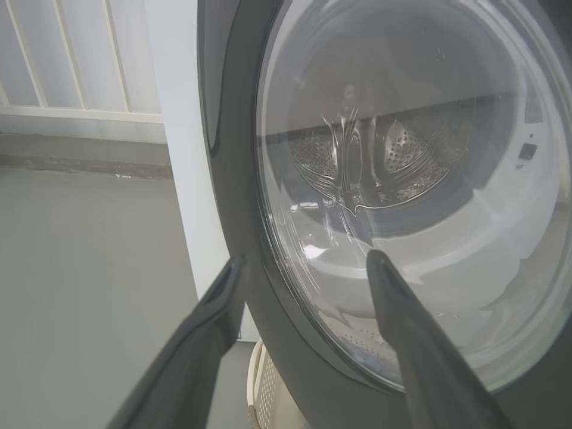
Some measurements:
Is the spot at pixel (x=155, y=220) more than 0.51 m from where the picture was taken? yes
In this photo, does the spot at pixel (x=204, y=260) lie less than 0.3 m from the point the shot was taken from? no
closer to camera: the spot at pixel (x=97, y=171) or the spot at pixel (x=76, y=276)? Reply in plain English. Weighing the spot at pixel (x=97, y=171) against the spot at pixel (x=76, y=276) for camera distance, the nearer is the spot at pixel (x=76, y=276).
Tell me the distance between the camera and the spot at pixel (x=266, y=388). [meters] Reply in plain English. The spot at pixel (x=266, y=388) is at a depth of 0.489 m.
